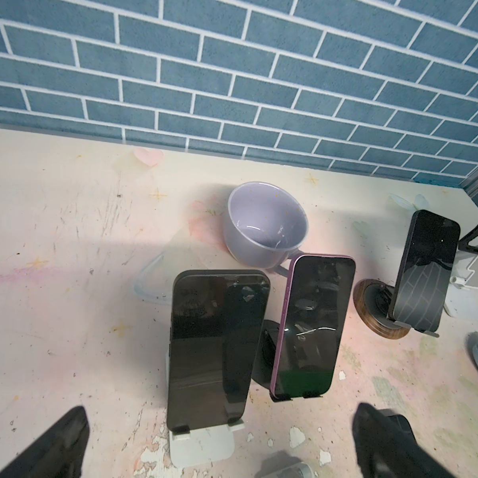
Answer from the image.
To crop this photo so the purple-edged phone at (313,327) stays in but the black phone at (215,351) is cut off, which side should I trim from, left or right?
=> left
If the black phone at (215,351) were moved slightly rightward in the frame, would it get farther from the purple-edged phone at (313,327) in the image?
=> no
